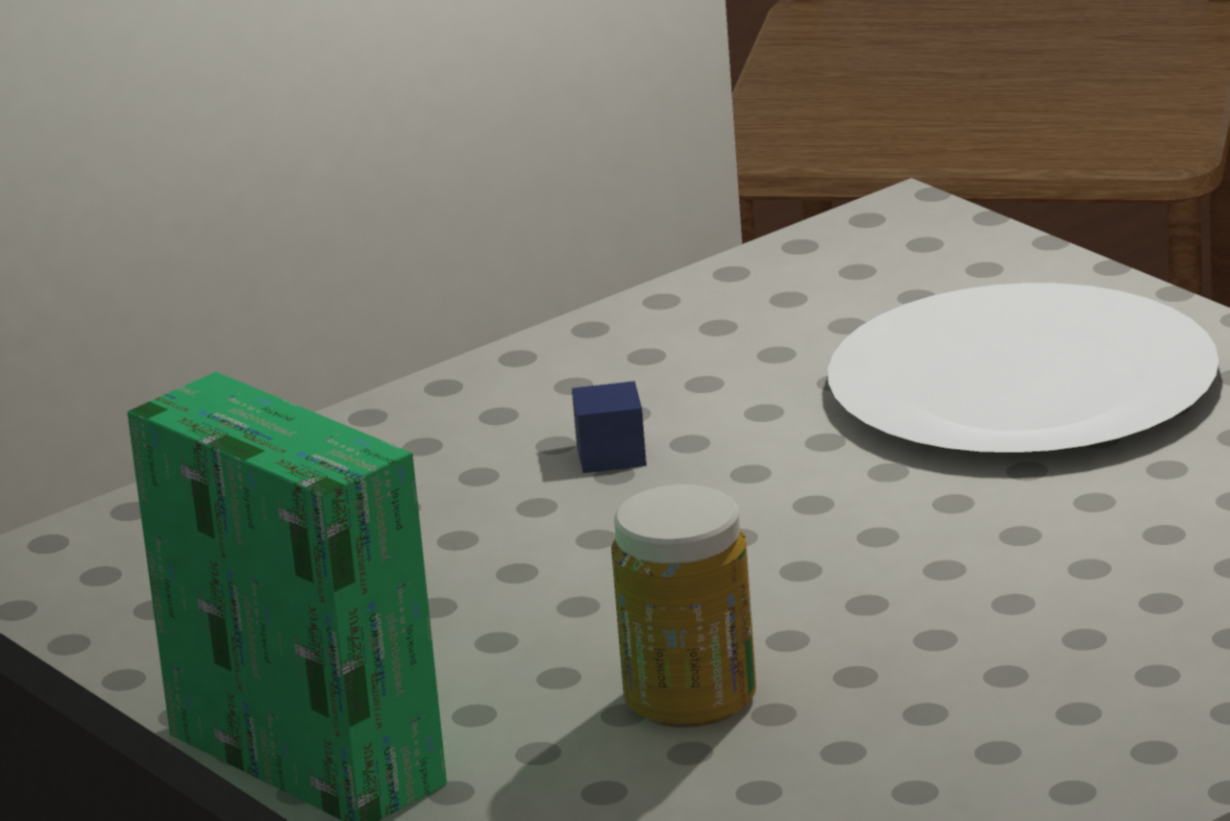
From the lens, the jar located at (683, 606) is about 2.5 m away.
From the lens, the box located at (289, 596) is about 2.4 m away.
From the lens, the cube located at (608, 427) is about 2.8 m away.
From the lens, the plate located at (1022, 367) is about 2.9 m away.
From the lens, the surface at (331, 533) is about 2.4 m away.
